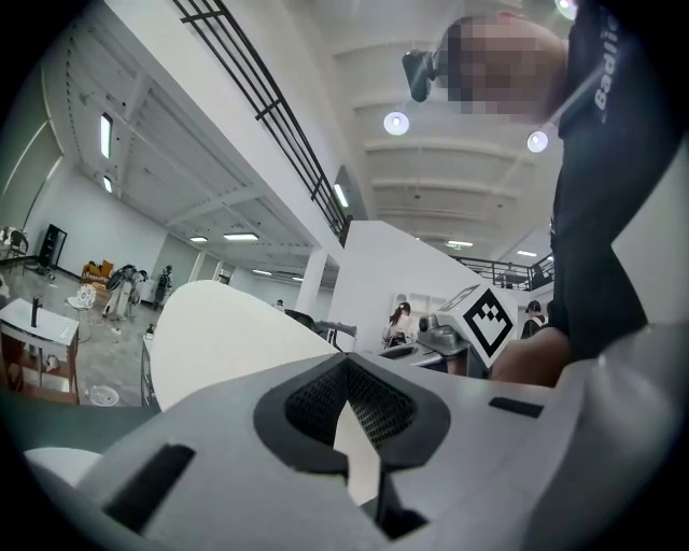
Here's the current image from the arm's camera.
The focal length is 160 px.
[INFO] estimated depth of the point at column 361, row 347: 2.98 meters
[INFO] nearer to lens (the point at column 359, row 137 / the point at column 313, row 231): The point at column 313, row 231
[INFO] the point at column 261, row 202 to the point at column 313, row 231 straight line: 1.02 meters
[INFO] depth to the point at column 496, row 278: 4.16 meters
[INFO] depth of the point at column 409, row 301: 2.95 meters
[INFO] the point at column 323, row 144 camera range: 2.87 meters
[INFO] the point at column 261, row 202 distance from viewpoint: 2.37 meters
